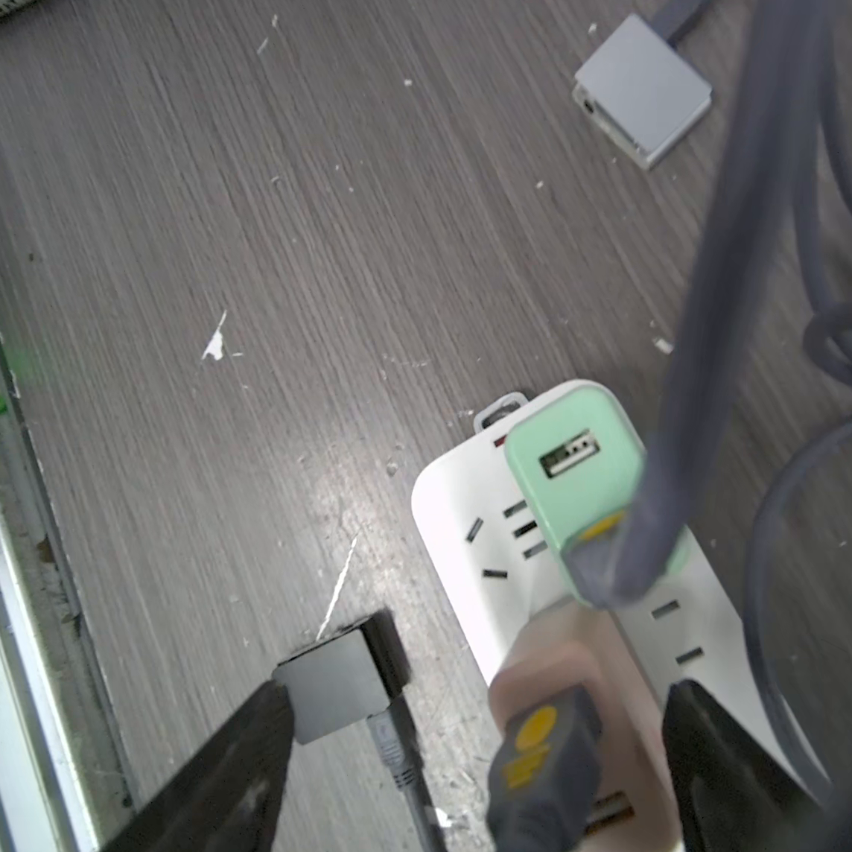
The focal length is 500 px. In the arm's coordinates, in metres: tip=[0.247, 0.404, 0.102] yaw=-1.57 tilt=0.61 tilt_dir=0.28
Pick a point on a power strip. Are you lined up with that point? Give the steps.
Power strip: pixel (496, 564)
Spot straight below the gripper: (502, 676)
Gap right in the picture ~ -0.008 m
Gap up in the picture ~ 0.017 m
Picture right, in the arm's axes = (cos(yaw), sin(yaw)) = (cos(-1.57), sin(-1.57)) = (0.001, -1.000)
Picture up, in the arm's axes = (-sin(yaw), cos(yaw)) = (1.000, 0.001)
Move = gap right * picture right + gap up * picture up = -0.008 * (0.001, -1.000) + 0.017 * (1.000, 0.001) = (0.017, 0.008) m
New position = tip + move = (0.247, 0.404) + (0.017, 0.008) = (0.264, 0.412) m
Length of the move = sqrt(0.017**2 + 0.008**2) = 0.019 m
Lined up (within 0.02 m)? 0.019 < 0.02, so yes
